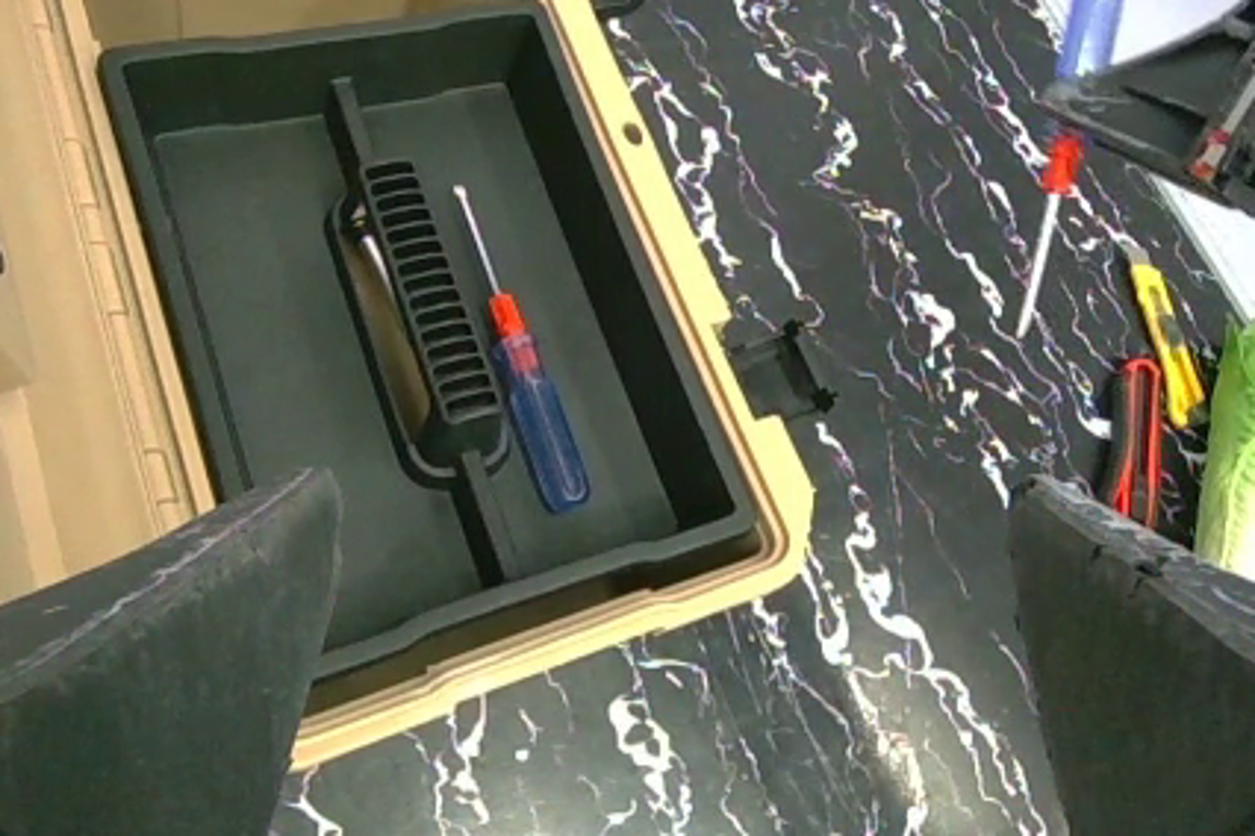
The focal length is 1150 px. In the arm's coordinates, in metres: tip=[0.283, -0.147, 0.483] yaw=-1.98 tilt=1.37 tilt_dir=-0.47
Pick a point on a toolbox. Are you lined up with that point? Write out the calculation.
Toolbox: at (92, 83)
Where the gripper would land if lowered straight down: (375, 832)
Offset right in the image ~ -0.166 m
Offset up in the image ~ 0.267 m
Image right, in the arm's axes = (cos(yaw), sin(yaw)) = (cos(-1.98), sin(-1.98)) = (-0.398, -0.917)
Image up, in the arm's axes = (-sin(yaw), cos(yaw)) = (0.917, -0.398)
Move = offset right * image right + offset up * image up = -0.166 * (-0.398, -0.917) + 0.267 * (0.917, -0.398) = (0.311, 0.046) m
Goal = tip + move = (0.283, -0.147) + (0.311, 0.046) = (0.594, -0.101) m
Length of the move = sqrt(0.311**2 + 0.046**2) = 0.314 m
Lined up (within 0.02 m)? 0.314 >= 0.02, so no
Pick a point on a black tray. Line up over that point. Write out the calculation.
Black tray: at (243, 186)
Where the gripper would land if lowered straight down: (375, 832)
Offset right in the image ~ -0.105 m
Offset up in the image ~ 0.259 m
Image right, in the arm's axes = (cos(yaw), sin(yaw)) = (cos(-1.98), sin(-1.98)) = (-0.398, -0.917)
Image up, in the arm's axes = (-sin(yaw), cos(yaw)) = (0.917, -0.398)
Move = offset right * image right + offset up * image up = -0.105 * (-0.398, -0.917) + 0.259 * (0.917, -0.398) = (0.279, -0.007) m
Goal = tip + move = (0.283, -0.147) + (0.279, -0.007) = (0.562, -0.154) m
Length of the move = sqrt(0.279**2 + (-0.007)**2) = 0.279 m
Already lined up (within 0.02 m)? 0.279 >= 0.02, so no
